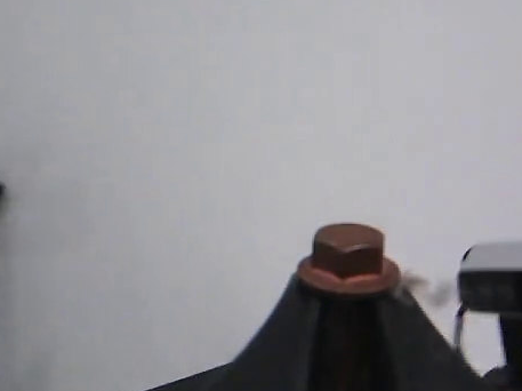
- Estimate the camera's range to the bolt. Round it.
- About 11 cm.
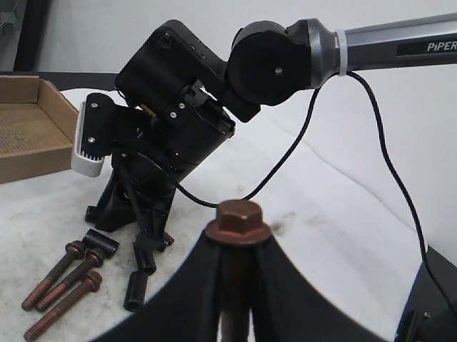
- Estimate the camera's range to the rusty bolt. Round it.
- About 10 cm.
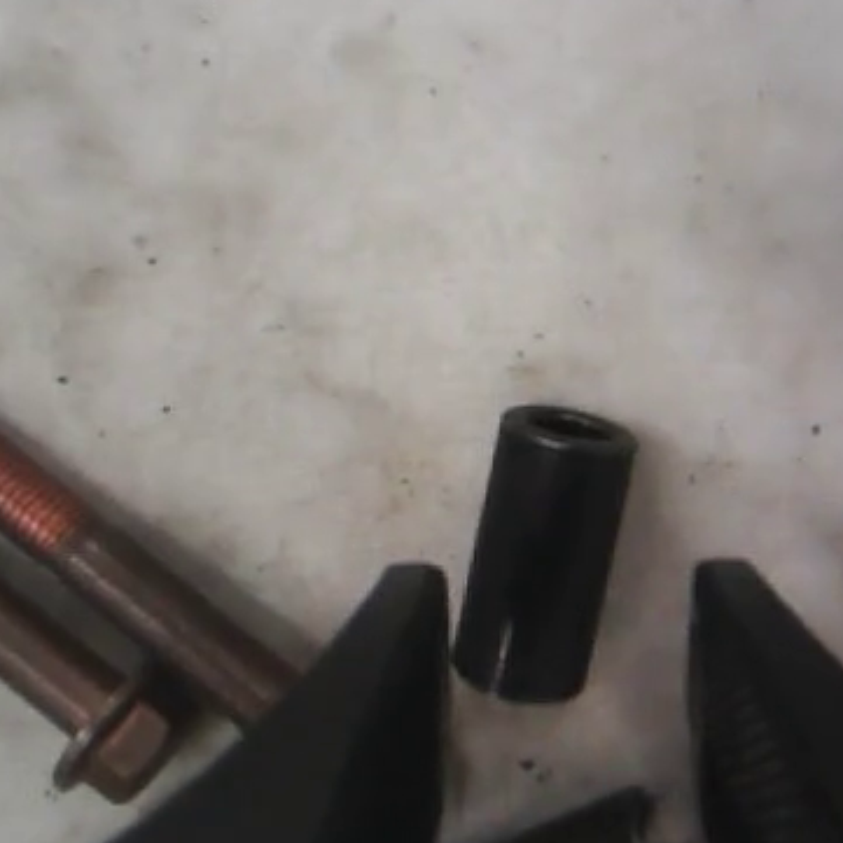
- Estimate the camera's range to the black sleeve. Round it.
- About 14 cm.
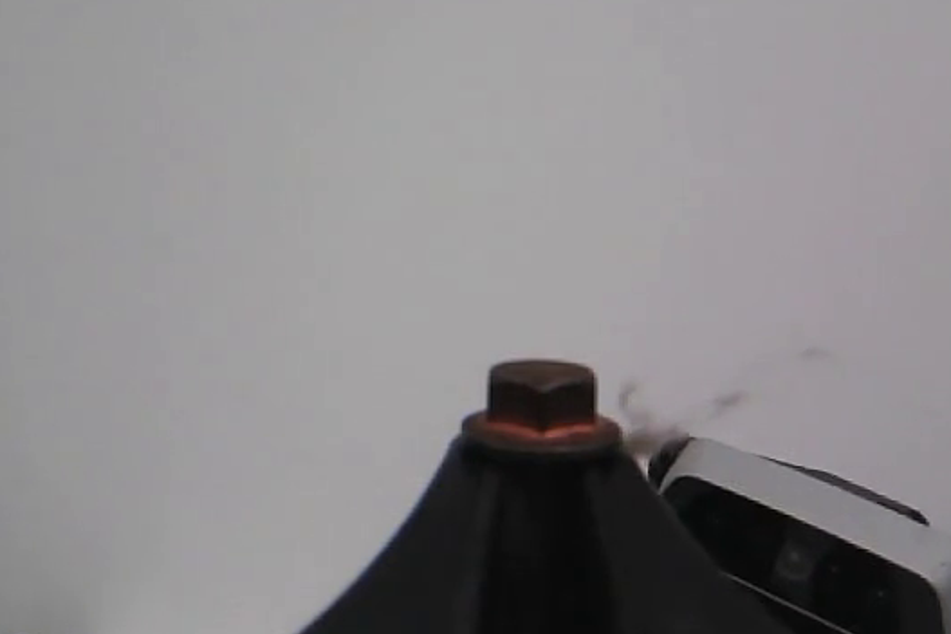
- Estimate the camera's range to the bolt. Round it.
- About 11 cm.
